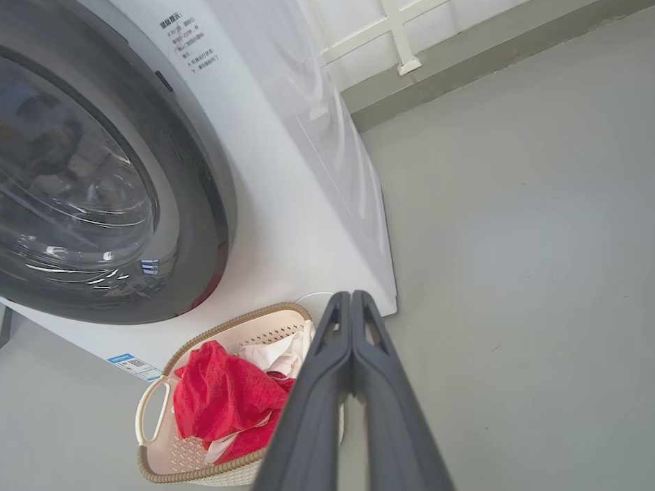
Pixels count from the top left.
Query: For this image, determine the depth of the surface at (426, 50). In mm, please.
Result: 1060 mm
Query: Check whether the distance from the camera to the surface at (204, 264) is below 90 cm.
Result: yep
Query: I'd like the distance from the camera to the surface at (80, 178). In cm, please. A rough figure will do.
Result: 41 cm
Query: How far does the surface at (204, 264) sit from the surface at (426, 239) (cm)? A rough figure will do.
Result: 41 cm
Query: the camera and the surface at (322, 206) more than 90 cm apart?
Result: nope
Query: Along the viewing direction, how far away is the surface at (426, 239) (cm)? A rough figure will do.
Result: 64 cm
